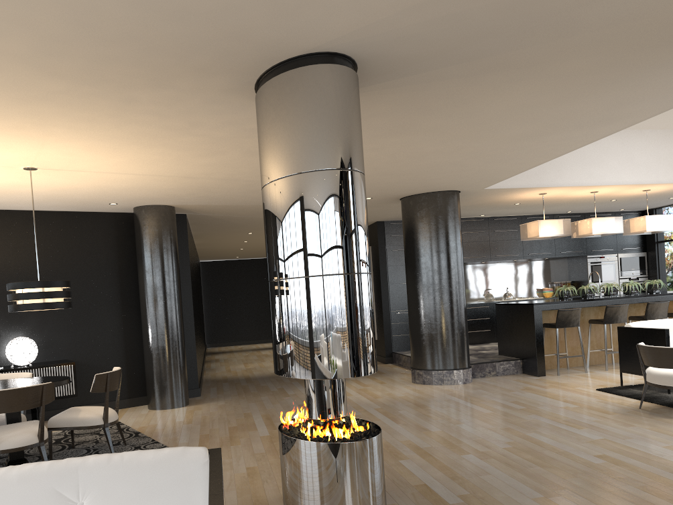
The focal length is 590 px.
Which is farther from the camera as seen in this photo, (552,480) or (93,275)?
(93,275)

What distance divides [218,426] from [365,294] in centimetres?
375

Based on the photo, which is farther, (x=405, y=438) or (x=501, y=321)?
(x=501, y=321)

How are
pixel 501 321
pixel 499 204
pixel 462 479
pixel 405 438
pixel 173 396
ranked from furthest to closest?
pixel 499 204 > pixel 501 321 > pixel 173 396 > pixel 405 438 > pixel 462 479

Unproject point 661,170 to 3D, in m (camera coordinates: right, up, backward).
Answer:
(4.94, 1.24, -9.13)

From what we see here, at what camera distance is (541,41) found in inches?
138

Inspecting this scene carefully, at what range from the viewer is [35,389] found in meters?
4.75

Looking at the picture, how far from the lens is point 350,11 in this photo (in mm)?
2988

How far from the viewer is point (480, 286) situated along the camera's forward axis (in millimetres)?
12434

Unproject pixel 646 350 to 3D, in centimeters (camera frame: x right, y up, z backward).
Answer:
(306, -97, -577)

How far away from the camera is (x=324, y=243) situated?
3.37 meters

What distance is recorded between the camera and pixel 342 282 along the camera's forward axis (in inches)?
132

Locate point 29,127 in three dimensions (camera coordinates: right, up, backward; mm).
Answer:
(-2230, 903, -4402)

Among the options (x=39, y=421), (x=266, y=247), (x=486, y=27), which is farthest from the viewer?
(x=39, y=421)

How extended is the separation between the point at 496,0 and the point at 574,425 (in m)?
4.02

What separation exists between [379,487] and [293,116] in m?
2.20

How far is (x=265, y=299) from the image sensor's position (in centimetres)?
1899

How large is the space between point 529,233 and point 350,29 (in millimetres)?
6728

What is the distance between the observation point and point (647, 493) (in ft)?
11.8

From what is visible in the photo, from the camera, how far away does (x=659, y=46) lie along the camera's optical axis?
12.1 ft

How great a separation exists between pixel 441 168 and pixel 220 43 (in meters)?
4.06

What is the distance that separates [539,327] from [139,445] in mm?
5683

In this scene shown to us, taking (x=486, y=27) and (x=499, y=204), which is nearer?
(x=486, y=27)
